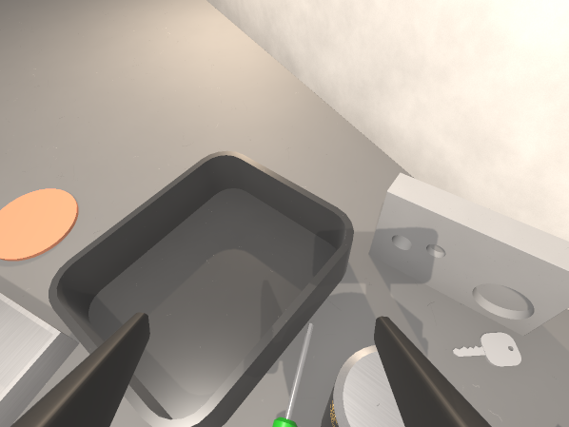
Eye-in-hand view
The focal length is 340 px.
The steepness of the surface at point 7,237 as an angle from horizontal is 0°.
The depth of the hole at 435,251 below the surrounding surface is 0.6cm.
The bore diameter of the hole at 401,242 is 1.8cm.
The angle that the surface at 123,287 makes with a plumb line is 90°.
